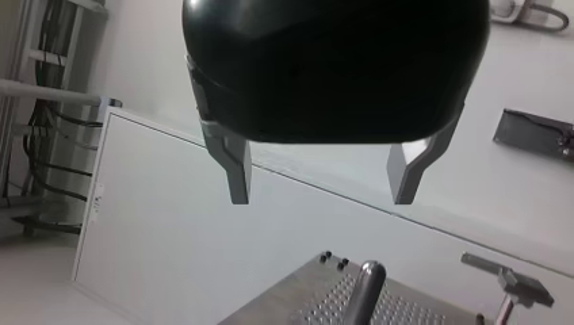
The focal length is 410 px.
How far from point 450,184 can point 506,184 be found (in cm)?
15.6

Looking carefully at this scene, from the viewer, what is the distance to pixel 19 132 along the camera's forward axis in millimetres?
1615

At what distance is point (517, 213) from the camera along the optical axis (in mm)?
1215

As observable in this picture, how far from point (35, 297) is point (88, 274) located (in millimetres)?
179

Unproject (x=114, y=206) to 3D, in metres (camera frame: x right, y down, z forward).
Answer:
(-0.634, 0.111, 1.474)

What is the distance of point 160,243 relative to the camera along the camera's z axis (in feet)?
4.61

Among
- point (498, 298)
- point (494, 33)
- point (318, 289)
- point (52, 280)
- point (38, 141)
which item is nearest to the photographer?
point (318, 289)

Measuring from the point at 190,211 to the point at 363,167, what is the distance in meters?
0.59

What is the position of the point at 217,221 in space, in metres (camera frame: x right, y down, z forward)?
(-0.238, 0.147, 1.311)

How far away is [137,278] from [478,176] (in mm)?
1182

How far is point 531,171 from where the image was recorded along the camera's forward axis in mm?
1192

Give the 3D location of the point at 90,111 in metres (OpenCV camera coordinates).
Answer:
(-0.872, -0.275, 1.784)

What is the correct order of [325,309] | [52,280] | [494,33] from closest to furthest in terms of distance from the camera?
1. [325,309]
2. [494,33]
3. [52,280]

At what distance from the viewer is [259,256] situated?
1262 mm

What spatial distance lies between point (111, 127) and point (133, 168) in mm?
168

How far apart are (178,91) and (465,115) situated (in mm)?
1069

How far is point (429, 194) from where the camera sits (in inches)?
51.03

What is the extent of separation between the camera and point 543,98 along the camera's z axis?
3.824ft

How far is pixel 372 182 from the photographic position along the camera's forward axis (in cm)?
134.7

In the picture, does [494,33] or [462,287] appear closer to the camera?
[462,287]

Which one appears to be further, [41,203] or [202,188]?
[41,203]

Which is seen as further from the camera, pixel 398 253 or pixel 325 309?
pixel 398 253

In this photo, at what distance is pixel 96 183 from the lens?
149.9cm
